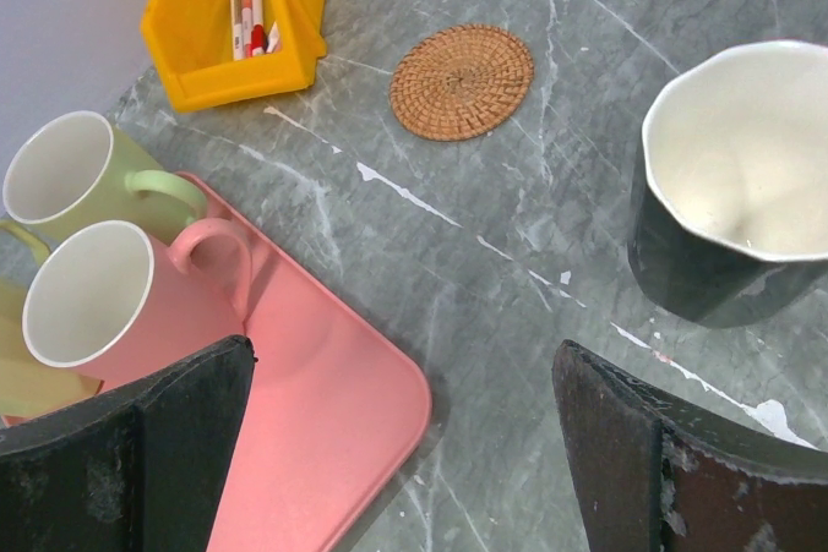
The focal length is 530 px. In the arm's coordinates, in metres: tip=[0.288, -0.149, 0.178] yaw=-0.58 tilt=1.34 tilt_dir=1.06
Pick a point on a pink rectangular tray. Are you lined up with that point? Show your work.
Pink rectangular tray: pixel (337, 410)
Going straight down, the gripper lands at: (493, 439)
Offset right in the image ≈ -0.093 m
Offset up in the image ≈ 0.019 m
Image right, in the arm's axes = (cos(yaw), sin(yaw)) = (cos(-0.58), sin(-0.58)) = (0.836, -0.548)
Image up, in the arm's axes = (-sin(yaw), cos(yaw)) = (0.548, 0.836)
Move = offset right * image right + offset up * image up = -0.093 * (0.836, -0.548) + 0.019 * (0.548, 0.836) = (-0.067, 0.067) m
Goal = tip + move = (0.288, -0.149) + (-0.067, 0.067) = (0.221, -0.082) m
Distance to move = sqrt((-0.067)^2 + 0.067^2) = 0.095 m
Lined up (within 0.02 m)? 0.095 >= 0.02, so no
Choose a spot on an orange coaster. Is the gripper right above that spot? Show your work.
Orange coaster: pixel (463, 76)
Going straight down, the gripper lands at: (493, 439)
Offset right in the image ≈ -0.008 m
Offset up in the image ≈ 0.258 m
Image right, in the arm's axes = (cos(yaw), sin(yaw)) = (cos(-0.58), sin(-0.58)) = (0.836, -0.548)
Image up, in the arm's axes = (-sin(yaw), cos(yaw)) = (0.548, 0.836)
Move = offset right * image right + offset up * image up = -0.008 * (0.836, -0.548) + 0.258 * (0.548, 0.836) = (0.135, 0.220) m
Goal = tip + move = (0.288, -0.149) + (0.135, 0.220) = (0.423, 0.071) m
Distance to move = sqrt(0.135^2 + 0.220^2) = 0.258 m
Lined up (within 0.02 m)? 0.258 >= 0.02, so no
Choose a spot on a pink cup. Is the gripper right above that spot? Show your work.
Pink cup: pixel (103, 280)
Going straight down, the gripper lands at: (493, 439)
Offset right in the image ≈ -0.212 m
Offset up in the image ≈ 0.084 m
Image right, in the arm's axes = (cos(yaw), sin(yaw)) = (cos(-0.58), sin(-0.58)) = (0.836, -0.548)
Image up, in the arm's axes = (-sin(yaw), cos(yaw)) = (0.548, 0.836)
Move = offset right * image right + offset up * image up = -0.212 * (0.836, -0.548) + 0.084 * (0.548, 0.836) = (-0.131, 0.186) m
Goal = tip + move = (0.288, -0.149) + (-0.131, 0.186) = (0.157, 0.037) m
Distance to move = sqrt((-0.131)^2 + 0.186^2) = 0.228 m
Lined up (within 0.02 m)? 0.228 >= 0.02, so no
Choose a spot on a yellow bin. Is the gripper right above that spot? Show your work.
Yellow bin: pixel (207, 80)
Going straight down, the gripper lands at: (493, 439)
Offset right in the image ≈ -0.203 m
Offset up in the image ≈ 0.272 m
Image right, in the arm's axes = (cos(yaw), sin(yaw)) = (cos(-0.58), sin(-0.58)) = (0.836, -0.548)
Image up, in the arm's axes = (-sin(yaw), cos(yaw)) = (0.548, 0.836)
Move = offset right * image right + offset up * image up = -0.203 * (0.836, -0.548) + 0.272 * (0.548, 0.836) = (-0.021, 0.339) m
Goal = tip + move = (0.288, -0.149) + (-0.021, 0.339) = (0.267, 0.190) m
Distance to move = sqrt((-0.021)^2 + 0.339^2) = 0.340 m
Lined up (within 0.02 m)? 0.340 >= 0.02, so no
